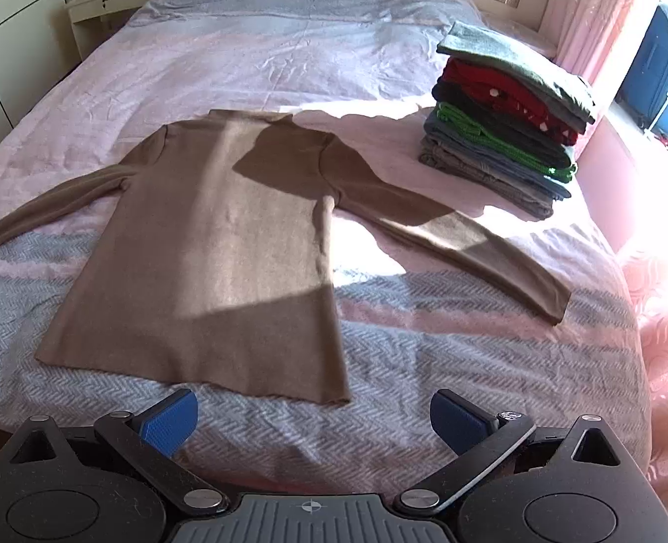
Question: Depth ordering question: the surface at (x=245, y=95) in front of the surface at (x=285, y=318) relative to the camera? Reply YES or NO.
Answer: NO

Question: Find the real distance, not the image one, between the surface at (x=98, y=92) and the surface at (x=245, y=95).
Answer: The real-world distance between the surface at (x=98, y=92) and the surface at (x=245, y=95) is approximately 42.3cm.

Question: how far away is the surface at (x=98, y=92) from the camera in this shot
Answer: The image puts the surface at (x=98, y=92) at a depth of 74.6cm.

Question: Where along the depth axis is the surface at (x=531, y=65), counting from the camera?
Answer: From the viewpoint of this photo, the surface at (x=531, y=65) is 50.0cm away.

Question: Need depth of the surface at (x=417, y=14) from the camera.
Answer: The camera sees the surface at (x=417, y=14) at a depth of 111.3cm.

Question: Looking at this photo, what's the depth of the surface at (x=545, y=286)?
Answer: Judging by eye, the surface at (x=545, y=286) is 50.5cm from the camera.

